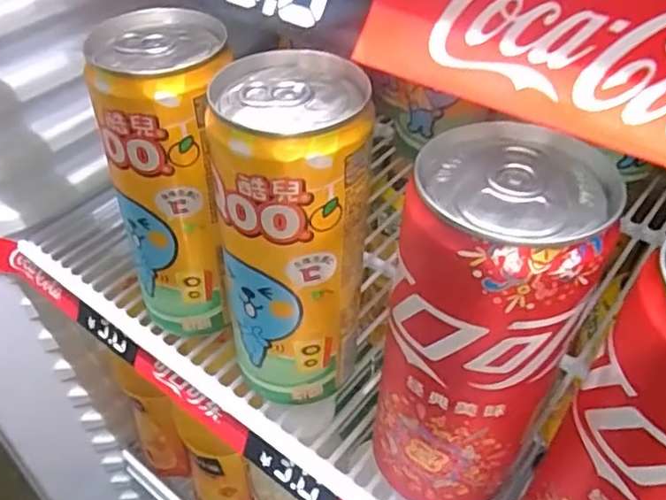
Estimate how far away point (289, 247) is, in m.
0.225
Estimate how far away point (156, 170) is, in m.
0.255
